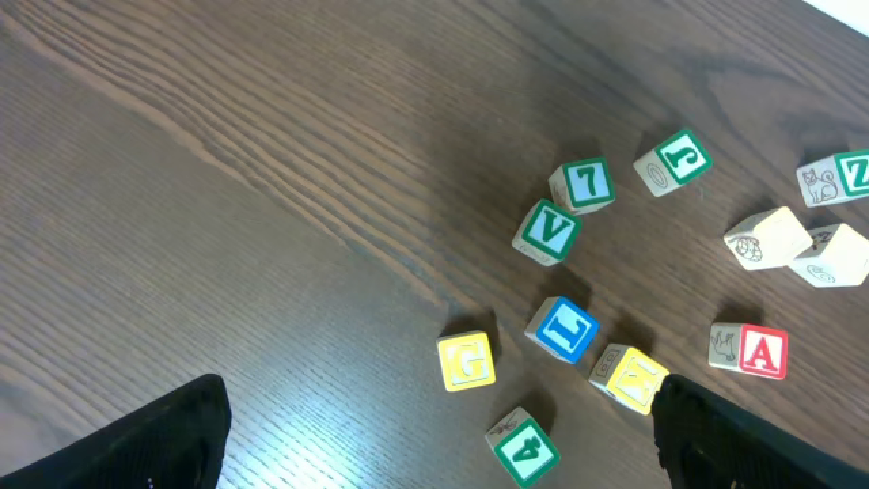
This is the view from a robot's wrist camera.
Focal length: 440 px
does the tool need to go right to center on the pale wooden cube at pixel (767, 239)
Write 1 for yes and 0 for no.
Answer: 1
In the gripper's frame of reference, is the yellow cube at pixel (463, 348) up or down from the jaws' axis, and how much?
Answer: Down by 98 mm
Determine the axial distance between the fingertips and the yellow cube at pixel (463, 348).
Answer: ~138 mm
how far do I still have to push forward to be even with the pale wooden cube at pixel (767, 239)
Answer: ~183 mm
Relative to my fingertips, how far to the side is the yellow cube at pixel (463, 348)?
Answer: Right by 16 mm
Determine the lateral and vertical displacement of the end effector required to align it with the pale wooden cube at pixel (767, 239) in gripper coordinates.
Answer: Right by 212 mm, down by 48 mm
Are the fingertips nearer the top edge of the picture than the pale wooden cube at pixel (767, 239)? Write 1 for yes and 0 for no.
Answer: 0
